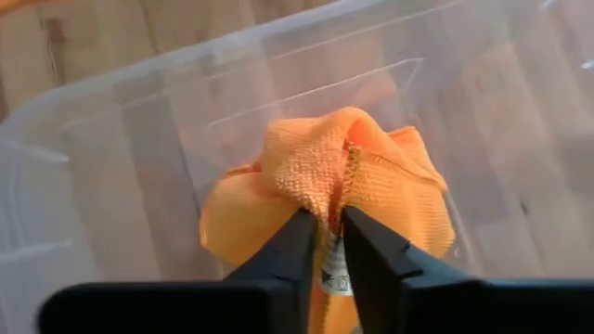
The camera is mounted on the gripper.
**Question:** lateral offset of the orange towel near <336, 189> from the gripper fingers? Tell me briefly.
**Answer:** Approximately 0.1cm right.

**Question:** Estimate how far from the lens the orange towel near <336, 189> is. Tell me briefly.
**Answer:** Somewhere near 10.5cm.

